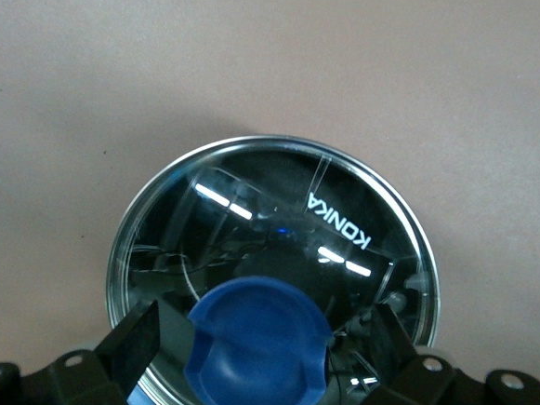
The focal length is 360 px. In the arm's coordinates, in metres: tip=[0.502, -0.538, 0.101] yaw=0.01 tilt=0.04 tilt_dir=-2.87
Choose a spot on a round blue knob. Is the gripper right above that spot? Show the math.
Round blue knob: pixel (259, 345)
Going straight down, the gripper lands at: (265, 323)
Offset right in the picture ~ -0.002 m
Offset up in the picture ~ -0.005 m
Picture right, in the arm's axes = (cos(yaw), sin(yaw)) = (cos(0.01), sin(0.01)) = (1.000, 0.010)
Picture up, in the arm's axes = (-sin(yaw), cos(yaw)) = (-0.010, 1.000)
Move = offset right * picture right + offset up * picture up = -0.002 * (1.000, 0.010) + (-0.005) * (-0.010, 1.000) = (-0.002, -0.005) m
Goal = tip + move = (0.502, -0.538) + (-0.002, -0.005) = (0.500, -0.543) m
Distance to move = sqrt((-0.002)**2 + (-0.005)**2) = 0.005 m
Lined up (within 0.02 m)? 0.005 < 0.02, so yes
